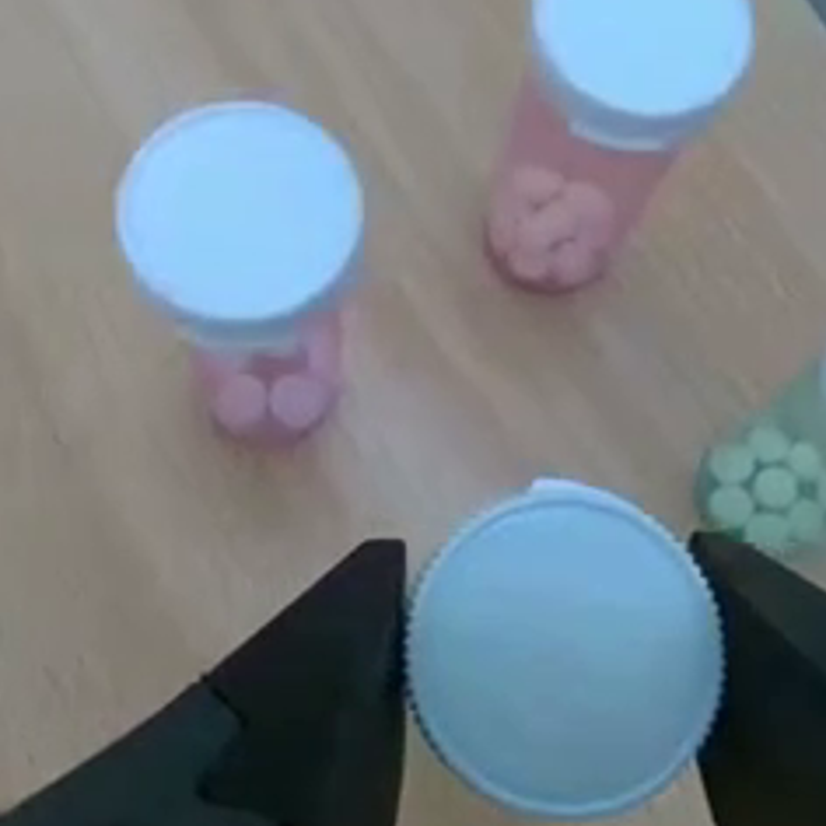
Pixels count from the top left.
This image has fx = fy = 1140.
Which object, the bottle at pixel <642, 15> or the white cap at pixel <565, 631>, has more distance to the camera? bottle
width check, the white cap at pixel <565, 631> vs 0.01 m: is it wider yes
